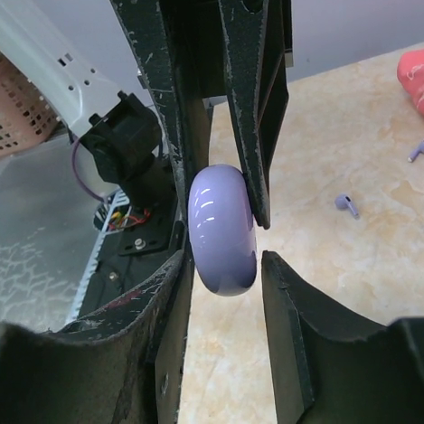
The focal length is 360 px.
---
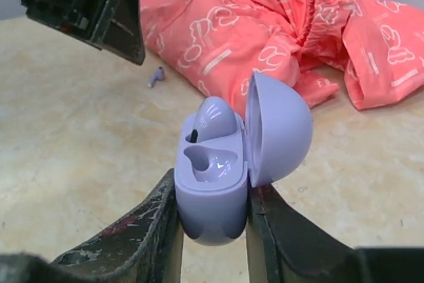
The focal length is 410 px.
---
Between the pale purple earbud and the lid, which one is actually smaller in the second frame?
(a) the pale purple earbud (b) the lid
(a) the pale purple earbud
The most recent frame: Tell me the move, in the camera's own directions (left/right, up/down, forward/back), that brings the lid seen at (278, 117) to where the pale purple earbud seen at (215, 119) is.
Left 0.017m; down 0.000m; forward 0.018m.
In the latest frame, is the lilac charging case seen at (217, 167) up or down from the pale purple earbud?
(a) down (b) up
(a) down
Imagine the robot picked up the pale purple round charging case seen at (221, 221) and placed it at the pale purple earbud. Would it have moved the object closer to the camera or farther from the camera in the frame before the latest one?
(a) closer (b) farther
(b) farther
